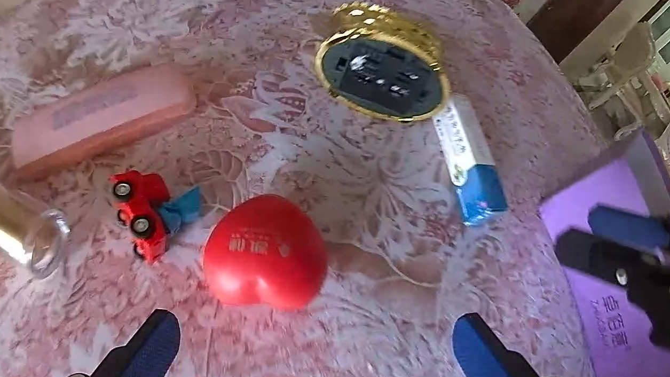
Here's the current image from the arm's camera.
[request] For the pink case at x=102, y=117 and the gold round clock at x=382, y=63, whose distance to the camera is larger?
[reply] gold round clock
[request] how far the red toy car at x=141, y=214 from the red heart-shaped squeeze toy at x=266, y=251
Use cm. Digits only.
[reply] 7.4
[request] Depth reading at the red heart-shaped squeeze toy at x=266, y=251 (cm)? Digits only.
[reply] 16.1
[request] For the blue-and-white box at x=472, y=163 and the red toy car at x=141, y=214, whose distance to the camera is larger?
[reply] blue-and-white box
